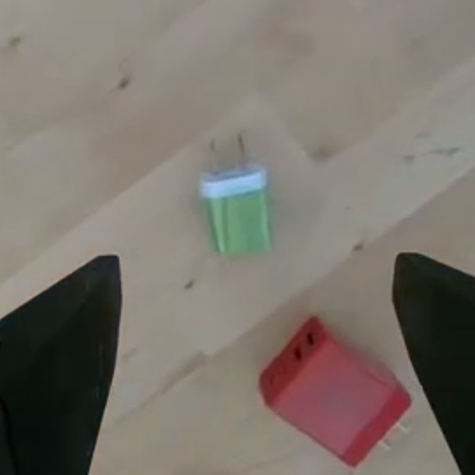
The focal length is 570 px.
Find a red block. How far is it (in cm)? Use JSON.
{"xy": [333, 391], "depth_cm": 25.5}
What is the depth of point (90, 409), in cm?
8.6
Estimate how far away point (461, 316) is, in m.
0.08
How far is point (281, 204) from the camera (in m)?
0.27
